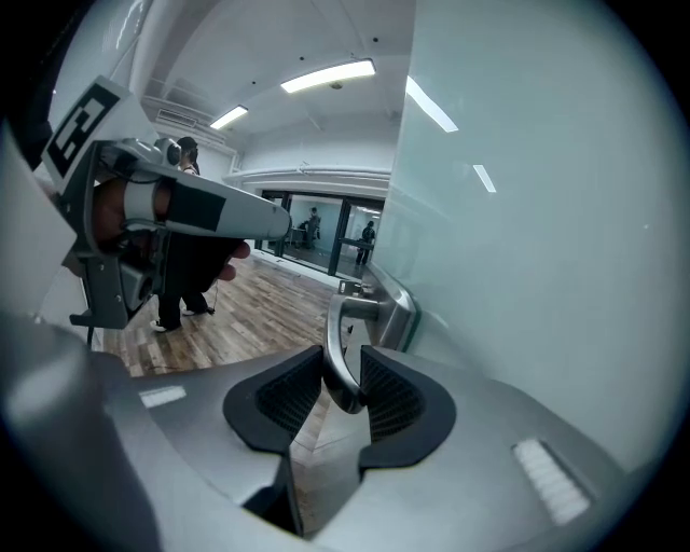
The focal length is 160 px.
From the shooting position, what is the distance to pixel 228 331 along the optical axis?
1125 mm

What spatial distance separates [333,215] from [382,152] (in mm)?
1383

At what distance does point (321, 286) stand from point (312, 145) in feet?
8.525

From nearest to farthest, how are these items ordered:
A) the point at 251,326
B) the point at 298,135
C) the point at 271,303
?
the point at 251,326 < the point at 271,303 < the point at 298,135

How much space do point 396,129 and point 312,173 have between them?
157.6cm

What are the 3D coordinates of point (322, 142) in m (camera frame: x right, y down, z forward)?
(-0.432, -2.266, 2.483)

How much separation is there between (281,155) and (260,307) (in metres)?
2.938

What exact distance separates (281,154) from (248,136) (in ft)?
4.715

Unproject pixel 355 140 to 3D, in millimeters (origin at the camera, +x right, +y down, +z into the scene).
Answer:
(140, -2156, 2321)

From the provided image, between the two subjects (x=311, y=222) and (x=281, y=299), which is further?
(x=311, y=222)

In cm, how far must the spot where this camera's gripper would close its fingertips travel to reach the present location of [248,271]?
271.6

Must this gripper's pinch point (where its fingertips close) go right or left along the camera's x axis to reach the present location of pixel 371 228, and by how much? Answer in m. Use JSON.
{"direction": "right", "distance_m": 0.437}

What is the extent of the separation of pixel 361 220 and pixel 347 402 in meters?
2.907

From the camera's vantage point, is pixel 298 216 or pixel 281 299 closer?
pixel 281 299

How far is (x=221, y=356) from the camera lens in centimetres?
89.0

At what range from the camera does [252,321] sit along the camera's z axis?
53.53 inches

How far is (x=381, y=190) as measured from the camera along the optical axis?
2.407 metres

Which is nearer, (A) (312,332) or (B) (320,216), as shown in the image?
(A) (312,332)

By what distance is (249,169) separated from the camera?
3004mm

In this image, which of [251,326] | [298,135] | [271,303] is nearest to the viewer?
[251,326]

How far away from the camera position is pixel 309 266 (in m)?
3.111

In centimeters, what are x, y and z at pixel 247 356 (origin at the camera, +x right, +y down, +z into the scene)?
(-72.4, 64.0, 99.0)

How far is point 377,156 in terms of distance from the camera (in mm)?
2249

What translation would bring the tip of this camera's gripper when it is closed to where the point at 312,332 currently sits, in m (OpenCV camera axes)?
(-0.335, 0.578, 1.409)

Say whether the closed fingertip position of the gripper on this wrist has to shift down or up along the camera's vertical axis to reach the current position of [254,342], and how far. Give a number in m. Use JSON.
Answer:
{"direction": "down", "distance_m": 0.543}

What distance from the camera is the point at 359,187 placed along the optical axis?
2486mm

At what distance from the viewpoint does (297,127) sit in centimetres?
257.9
